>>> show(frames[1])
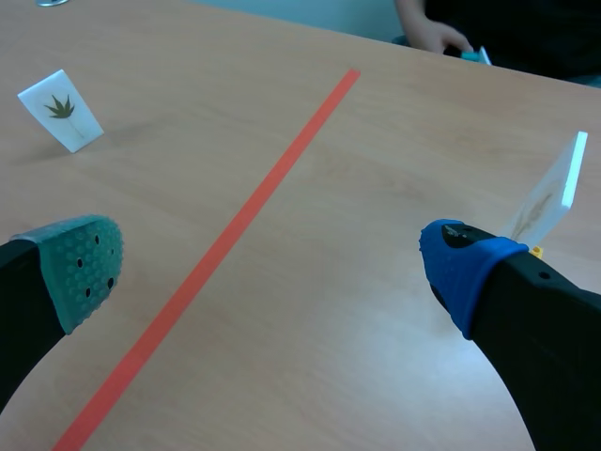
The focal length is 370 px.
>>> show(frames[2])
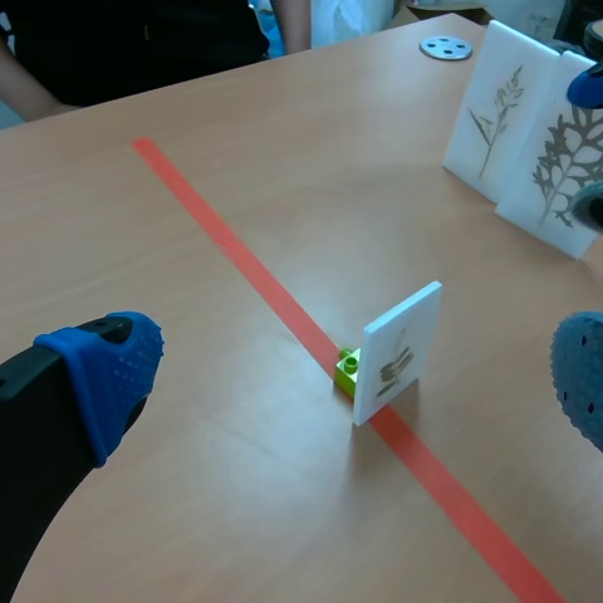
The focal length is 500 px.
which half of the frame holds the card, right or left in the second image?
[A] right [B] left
A
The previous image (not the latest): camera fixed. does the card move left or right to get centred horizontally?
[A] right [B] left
A
